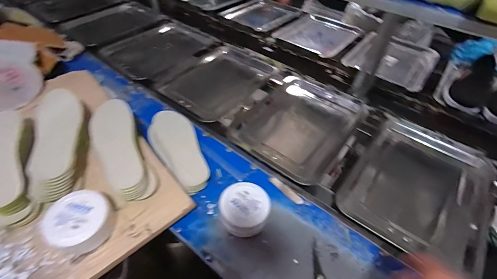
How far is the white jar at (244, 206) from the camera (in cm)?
54.5
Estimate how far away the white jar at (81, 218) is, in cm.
46.5
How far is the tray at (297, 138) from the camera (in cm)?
72.2
